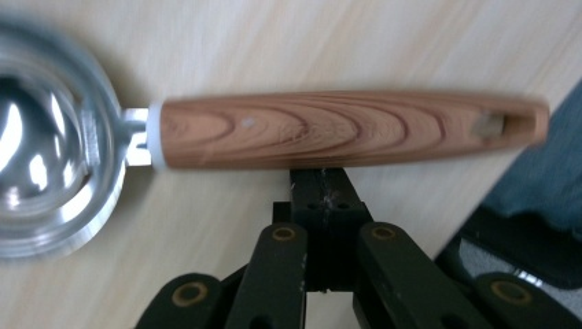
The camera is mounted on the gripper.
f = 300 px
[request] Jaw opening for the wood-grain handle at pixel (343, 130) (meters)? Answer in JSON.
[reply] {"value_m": 0.031}
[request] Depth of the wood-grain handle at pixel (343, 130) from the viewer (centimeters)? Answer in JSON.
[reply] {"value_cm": 11.8}
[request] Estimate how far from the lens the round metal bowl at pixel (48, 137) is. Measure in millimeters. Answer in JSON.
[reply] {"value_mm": 116}
